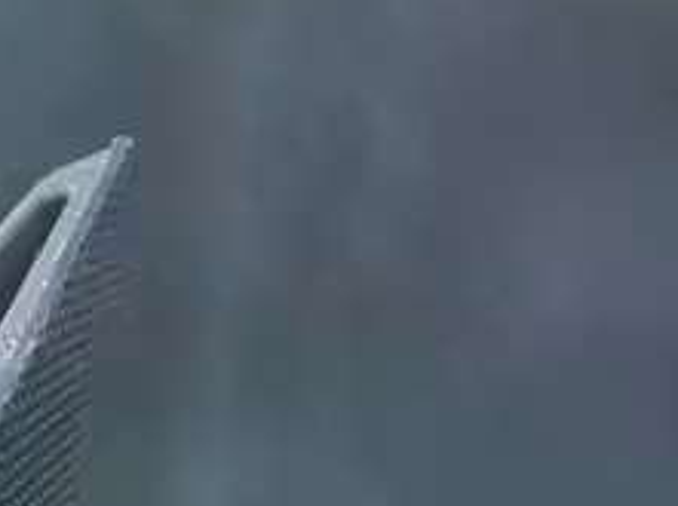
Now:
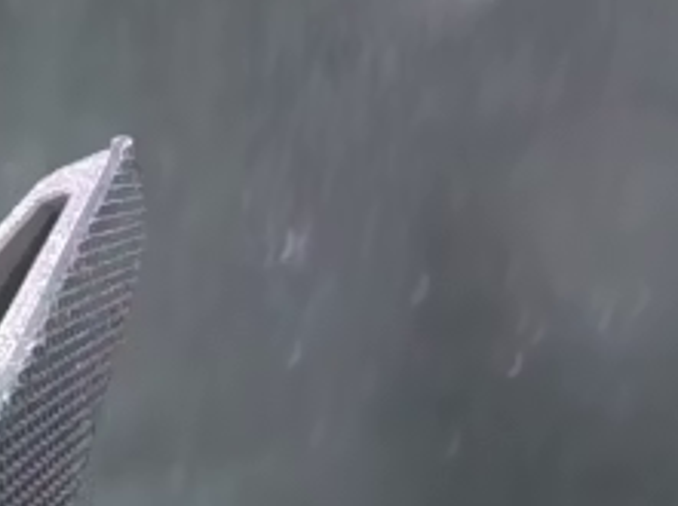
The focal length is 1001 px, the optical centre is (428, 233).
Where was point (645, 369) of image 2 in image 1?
out of view
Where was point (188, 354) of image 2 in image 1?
out of view
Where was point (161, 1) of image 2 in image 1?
[302, 368]
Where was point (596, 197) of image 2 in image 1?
out of view
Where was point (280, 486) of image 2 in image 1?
out of view
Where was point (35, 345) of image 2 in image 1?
on the gripper
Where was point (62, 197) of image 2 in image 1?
on the gripper
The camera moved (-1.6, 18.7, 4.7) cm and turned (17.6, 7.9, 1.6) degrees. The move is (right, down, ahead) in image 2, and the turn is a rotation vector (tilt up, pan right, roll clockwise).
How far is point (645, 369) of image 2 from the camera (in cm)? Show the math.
In image 1: out of view, so can't triangulate
Depth by eye ≈ 20.2 cm
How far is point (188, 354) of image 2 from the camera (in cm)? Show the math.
In image 1: out of view, so can't triangulate
Depth by eye ≈ 19.5 cm
